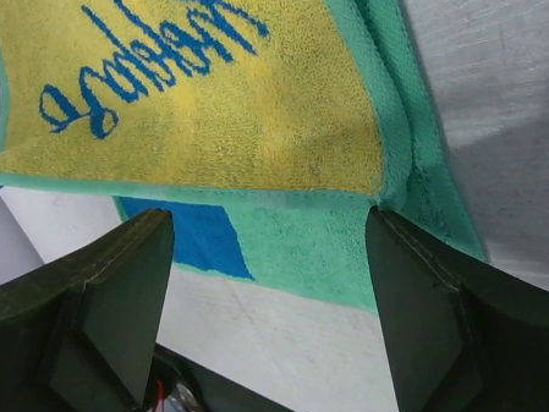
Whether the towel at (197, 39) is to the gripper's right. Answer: No.
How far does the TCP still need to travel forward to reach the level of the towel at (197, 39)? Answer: 2.6 inches.
